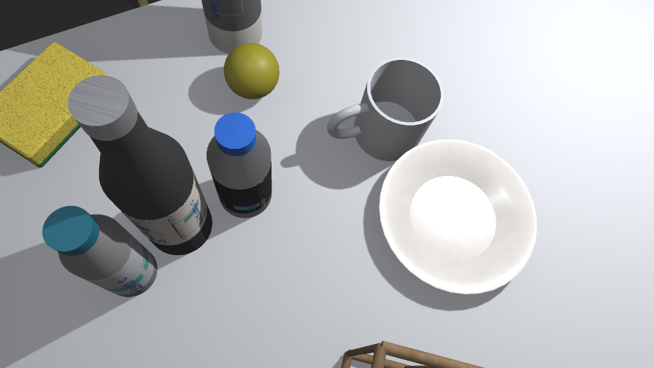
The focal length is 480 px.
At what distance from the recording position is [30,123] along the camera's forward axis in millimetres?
457

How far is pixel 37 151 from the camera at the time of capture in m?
0.451

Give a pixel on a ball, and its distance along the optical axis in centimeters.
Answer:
(251, 71), 47.2 centimeters

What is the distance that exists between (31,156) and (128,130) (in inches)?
9.83

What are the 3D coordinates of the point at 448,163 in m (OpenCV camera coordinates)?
(0.127, -0.021, 0.505)

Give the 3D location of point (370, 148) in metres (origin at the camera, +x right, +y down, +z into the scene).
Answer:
(0.045, -0.036, 0.497)

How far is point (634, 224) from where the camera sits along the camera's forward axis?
0.512m

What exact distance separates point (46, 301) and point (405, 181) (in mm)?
350

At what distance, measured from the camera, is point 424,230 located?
482 mm

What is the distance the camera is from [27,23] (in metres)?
1.530

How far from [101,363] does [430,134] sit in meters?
0.386

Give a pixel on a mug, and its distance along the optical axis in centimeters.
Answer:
[399, 101], 52.5 centimeters

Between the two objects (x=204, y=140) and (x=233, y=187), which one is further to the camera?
(x=204, y=140)

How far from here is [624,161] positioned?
21.21 inches

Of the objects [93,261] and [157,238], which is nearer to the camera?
[93,261]

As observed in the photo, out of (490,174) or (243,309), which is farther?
(490,174)

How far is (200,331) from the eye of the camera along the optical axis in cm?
43.2

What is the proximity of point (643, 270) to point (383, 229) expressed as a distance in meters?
0.275

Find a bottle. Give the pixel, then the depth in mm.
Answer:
(240, 166), 372 mm

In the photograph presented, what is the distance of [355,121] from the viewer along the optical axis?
1.660 feet
